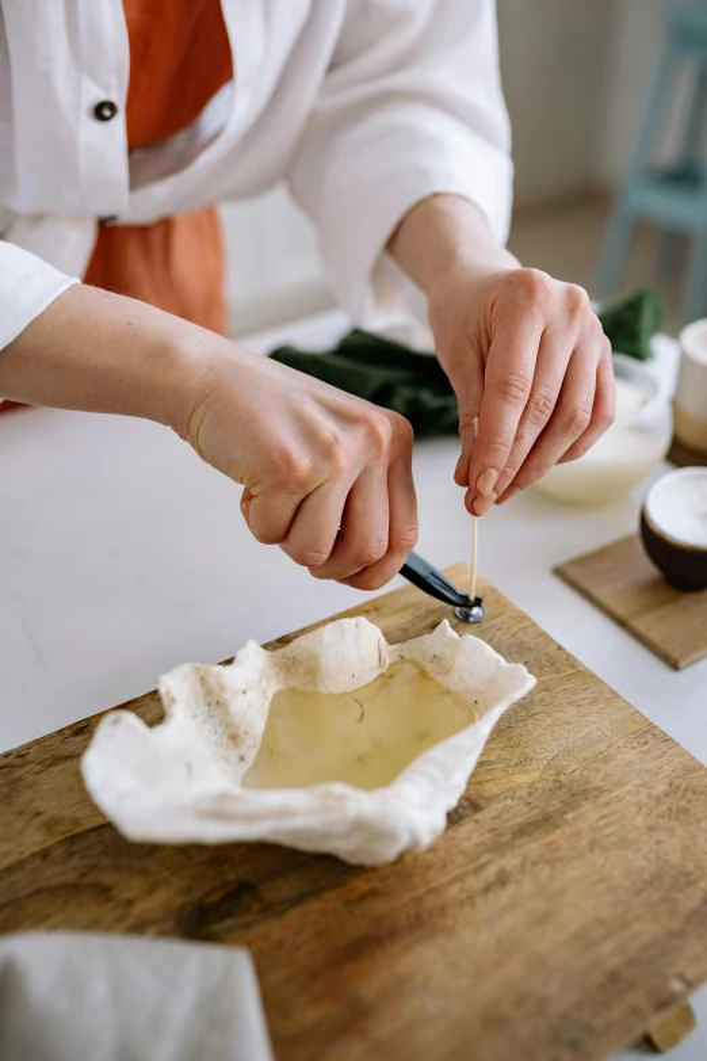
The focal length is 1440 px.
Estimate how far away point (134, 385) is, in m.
0.932
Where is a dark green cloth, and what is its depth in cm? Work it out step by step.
Location: (425, 374)
Opposite edges: (274, 358), (658, 325)
Span in the image = √((658 − 274)² + (358 − 325)²) = 385 px
Physical span ≈ 33.4 cm
Depth = focal length × physical span ÷ span in the image = 1440 × 33.4 ÷ 385 = 124.9 cm
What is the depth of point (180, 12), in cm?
112.0
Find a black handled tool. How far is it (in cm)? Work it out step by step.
Location: (442, 588)
Opposite edges: (405, 561), (482, 618)
Span in the image = √((482 − 405)² + (618 − 561)²) = 96 px
Physical span ≈ 6.8 cm
Depth = focal length × physical span ÷ span in the image = 1440 × 6.8 ÷ 96 = 102.0 cm
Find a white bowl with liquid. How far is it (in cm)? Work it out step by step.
Location: (619, 443)
Opposite edges: (576, 503), (660, 385)
Span in the image = √((660 − 576)² + (503 − 385)²) = 145 px
Physical span ≈ 11.4 cm
Depth = focal length × physical span ÷ span in the image = 1440 × 11.4 ÷ 145 = 113.2 cm
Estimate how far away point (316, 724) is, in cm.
90.9
